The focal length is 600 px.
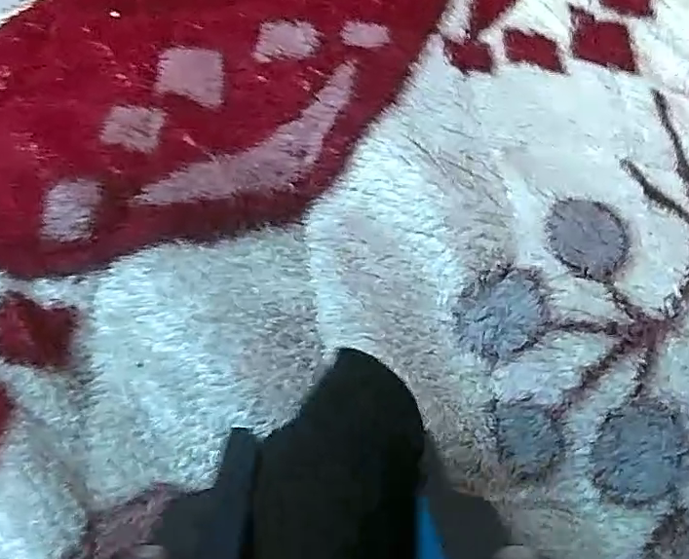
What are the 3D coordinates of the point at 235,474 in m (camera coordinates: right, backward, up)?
(-0.019, -0.097, -0.033)

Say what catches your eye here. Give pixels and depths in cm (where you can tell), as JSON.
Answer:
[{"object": "black pants", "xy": [350, 450]}, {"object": "fleece blanket", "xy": [432, 215], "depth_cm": 15.4}]

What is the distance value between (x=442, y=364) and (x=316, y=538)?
64 mm

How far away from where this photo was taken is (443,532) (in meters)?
0.087

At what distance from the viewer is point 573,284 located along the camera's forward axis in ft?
0.477

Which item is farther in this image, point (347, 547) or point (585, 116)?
point (585, 116)

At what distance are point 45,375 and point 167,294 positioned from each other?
0.035 m

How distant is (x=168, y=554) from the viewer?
0.079 m

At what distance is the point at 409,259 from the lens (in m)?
0.151

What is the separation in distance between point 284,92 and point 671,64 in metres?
0.146

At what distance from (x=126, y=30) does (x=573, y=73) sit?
0.154m

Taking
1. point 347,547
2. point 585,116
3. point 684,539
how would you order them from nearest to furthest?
point 347,547, point 684,539, point 585,116

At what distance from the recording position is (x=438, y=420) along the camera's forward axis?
13.9 cm

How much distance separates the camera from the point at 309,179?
0.527ft

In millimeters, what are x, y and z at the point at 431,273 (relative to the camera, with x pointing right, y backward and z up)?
(22, -150, 2)

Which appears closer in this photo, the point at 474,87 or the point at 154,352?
the point at 154,352

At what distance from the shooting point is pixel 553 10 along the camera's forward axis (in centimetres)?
20.1

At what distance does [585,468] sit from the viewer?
135mm
